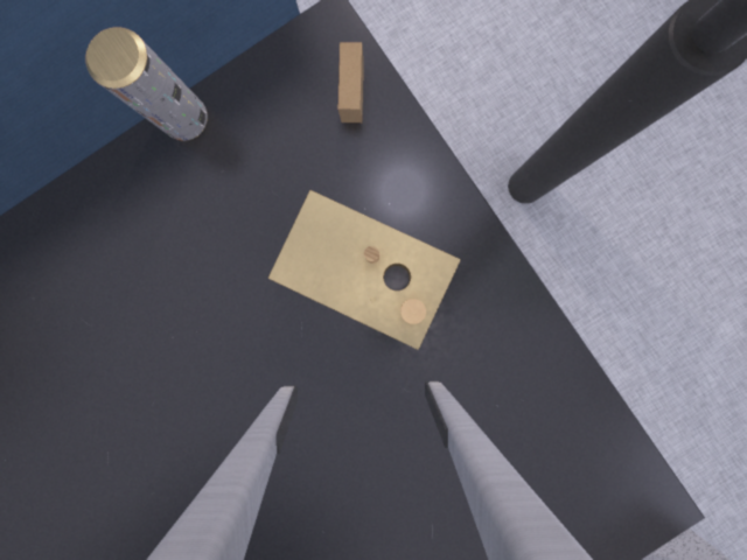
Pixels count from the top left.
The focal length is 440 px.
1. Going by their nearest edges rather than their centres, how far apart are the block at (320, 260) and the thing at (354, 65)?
9.1 centimetres.
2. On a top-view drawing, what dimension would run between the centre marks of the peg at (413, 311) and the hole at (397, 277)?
3.8 centimetres.
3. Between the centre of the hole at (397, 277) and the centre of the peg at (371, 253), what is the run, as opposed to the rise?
3.3 centimetres.
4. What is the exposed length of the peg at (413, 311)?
1.3 centimetres.
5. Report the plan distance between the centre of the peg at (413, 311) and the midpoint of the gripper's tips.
4.0 centimetres.
